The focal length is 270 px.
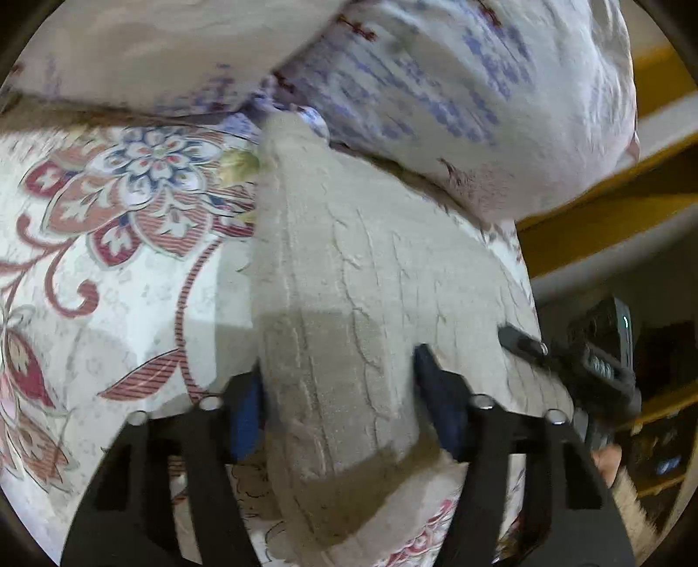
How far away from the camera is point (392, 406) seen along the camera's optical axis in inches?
3.72

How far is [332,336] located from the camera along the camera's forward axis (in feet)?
0.312

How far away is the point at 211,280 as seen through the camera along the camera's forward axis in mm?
110

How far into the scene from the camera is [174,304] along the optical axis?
0.097 meters

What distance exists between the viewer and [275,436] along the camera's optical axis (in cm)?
8.4

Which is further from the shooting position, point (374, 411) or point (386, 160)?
point (386, 160)

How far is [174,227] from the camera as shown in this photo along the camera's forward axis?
0.104 m

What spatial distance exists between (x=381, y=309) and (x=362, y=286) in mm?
12

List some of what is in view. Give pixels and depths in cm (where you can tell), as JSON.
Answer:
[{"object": "pillows", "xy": [458, 87]}, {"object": "cloth", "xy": [349, 305], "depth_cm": 10.4}, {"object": "floral bedspread", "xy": [109, 262]}]

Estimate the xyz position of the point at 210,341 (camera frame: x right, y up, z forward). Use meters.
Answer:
(-0.059, -0.023, 0.102)

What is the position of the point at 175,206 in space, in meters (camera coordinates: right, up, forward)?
(-0.084, 0.039, 0.106)

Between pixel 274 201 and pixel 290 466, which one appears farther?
pixel 274 201

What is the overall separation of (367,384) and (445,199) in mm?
249

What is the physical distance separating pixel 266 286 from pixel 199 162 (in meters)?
0.086

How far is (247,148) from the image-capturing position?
0.468ft

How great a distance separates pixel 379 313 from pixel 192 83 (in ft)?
0.576

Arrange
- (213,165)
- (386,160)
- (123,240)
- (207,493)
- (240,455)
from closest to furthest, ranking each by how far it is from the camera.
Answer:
(207,493) < (240,455) < (123,240) < (213,165) < (386,160)

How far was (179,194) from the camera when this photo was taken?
4.29 inches
